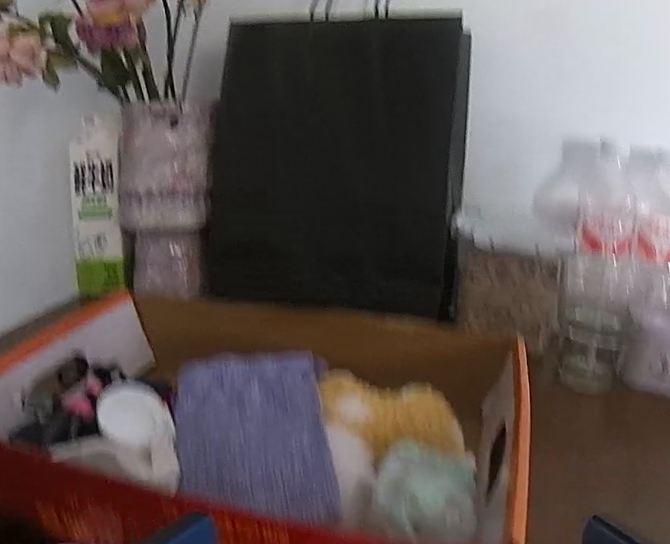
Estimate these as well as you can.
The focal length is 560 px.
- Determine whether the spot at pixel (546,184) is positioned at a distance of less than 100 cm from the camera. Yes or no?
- Yes
